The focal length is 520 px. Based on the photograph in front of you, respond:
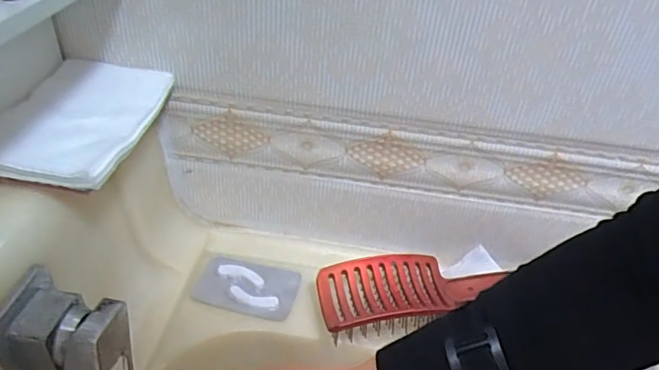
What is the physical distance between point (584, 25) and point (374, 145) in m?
0.19

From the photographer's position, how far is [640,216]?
1.044 feet

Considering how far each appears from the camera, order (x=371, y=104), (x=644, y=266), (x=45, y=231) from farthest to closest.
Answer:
(x=371, y=104) > (x=45, y=231) > (x=644, y=266)

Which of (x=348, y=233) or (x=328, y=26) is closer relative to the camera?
(x=328, y=26)

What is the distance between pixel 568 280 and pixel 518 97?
6.59 inches

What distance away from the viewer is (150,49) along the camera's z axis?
0.45 metres

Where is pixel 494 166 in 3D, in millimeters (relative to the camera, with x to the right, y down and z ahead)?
(153, -17, 482)

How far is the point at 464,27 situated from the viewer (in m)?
0.41

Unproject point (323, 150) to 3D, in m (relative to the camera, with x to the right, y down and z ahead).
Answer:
(-0.006, -0.033, 0.490)

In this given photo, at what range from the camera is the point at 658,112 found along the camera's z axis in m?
0.44

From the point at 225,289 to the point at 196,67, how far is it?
21.0 cm

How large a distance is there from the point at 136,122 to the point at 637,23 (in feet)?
1.28

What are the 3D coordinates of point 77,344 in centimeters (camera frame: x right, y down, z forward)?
(-15.1, 9.6, 31.3)

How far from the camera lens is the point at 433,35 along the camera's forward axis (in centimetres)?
41.7

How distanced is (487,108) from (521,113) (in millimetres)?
29

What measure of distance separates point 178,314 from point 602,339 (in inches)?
13.22

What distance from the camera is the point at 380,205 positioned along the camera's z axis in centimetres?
51.9

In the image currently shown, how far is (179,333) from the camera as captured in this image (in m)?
0.45

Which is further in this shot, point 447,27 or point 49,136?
point 447,27

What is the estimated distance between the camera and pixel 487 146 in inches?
18.53

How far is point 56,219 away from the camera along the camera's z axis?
0.38 meters

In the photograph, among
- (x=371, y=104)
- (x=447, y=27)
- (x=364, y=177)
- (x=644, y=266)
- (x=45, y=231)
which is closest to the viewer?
(x=644, y=266)

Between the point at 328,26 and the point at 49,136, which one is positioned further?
the point at 328,26
